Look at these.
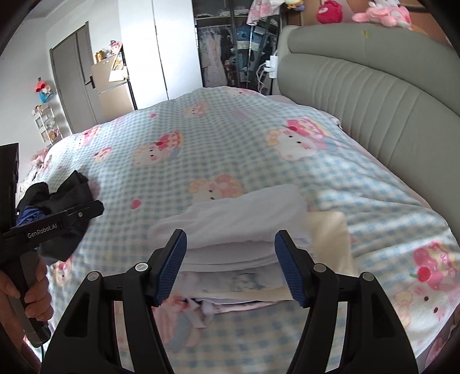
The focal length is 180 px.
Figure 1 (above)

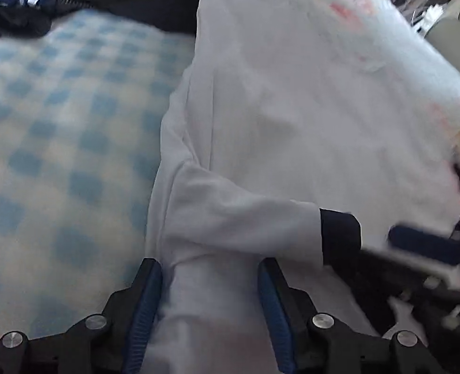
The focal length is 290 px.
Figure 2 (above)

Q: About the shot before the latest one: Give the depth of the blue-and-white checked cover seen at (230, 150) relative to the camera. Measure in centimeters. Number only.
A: 57.0
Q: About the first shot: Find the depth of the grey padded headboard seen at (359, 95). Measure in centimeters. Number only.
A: 42.1
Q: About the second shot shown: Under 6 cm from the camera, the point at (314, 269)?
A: No
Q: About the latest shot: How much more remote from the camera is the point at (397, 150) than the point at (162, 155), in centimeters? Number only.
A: 15.0
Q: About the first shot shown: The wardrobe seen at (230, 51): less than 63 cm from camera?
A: No
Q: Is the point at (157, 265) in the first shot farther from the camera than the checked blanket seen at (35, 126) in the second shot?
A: No
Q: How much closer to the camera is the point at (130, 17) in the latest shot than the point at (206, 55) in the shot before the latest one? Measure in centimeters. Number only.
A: 120.8
